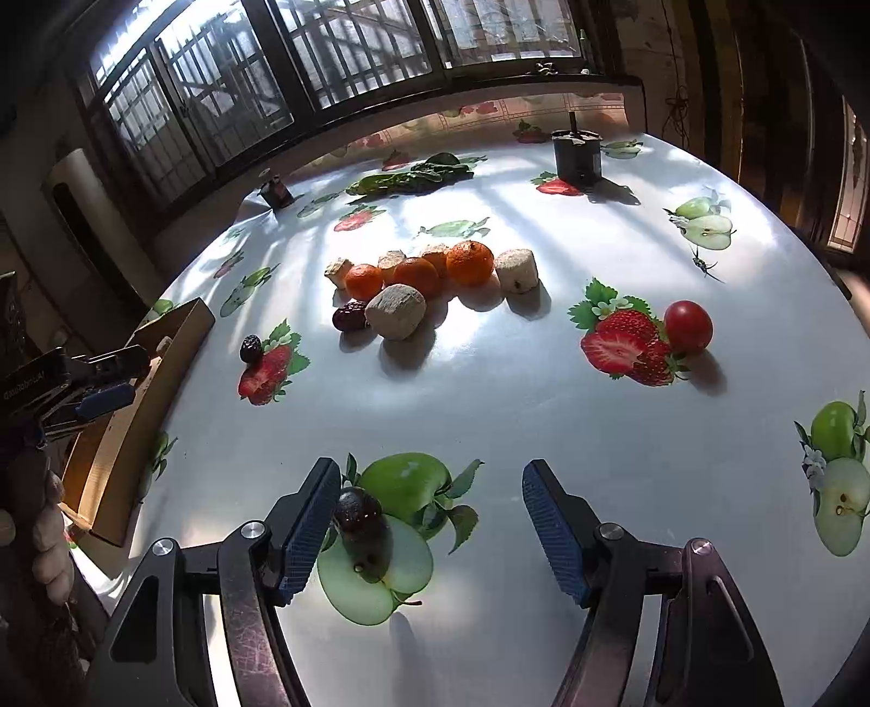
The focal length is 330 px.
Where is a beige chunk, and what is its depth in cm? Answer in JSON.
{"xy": [397, 310], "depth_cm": 20.5}
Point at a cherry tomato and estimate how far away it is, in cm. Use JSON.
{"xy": [687, 322], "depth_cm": 14.5}
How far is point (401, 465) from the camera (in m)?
0.167
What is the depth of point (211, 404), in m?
0.247
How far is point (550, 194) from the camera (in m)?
0.312
